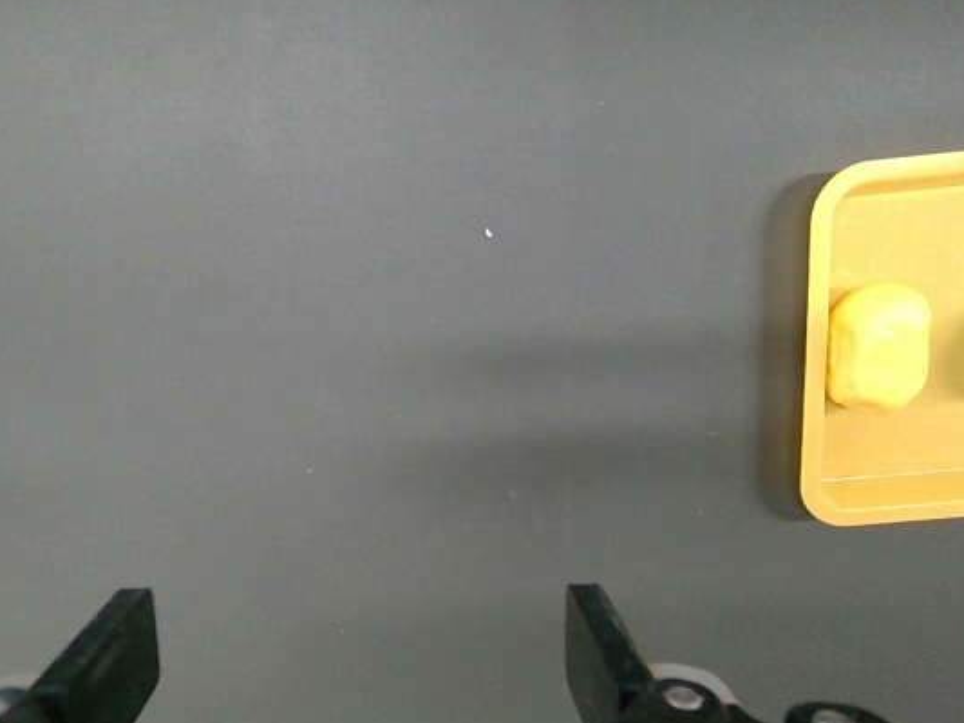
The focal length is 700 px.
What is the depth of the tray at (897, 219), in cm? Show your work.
Physical size ≈ 26.0 cm
Edge pixels: (890, 159), (890, 521)
Apparent size = 521 − 159 = 362 px
Depth = focal length × physical size ÷ apparent size = 700 × 26.0 ÷ 362 = 50.3 cm
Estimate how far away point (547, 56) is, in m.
0.468
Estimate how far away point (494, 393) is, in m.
0.524
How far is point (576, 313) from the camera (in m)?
0.509
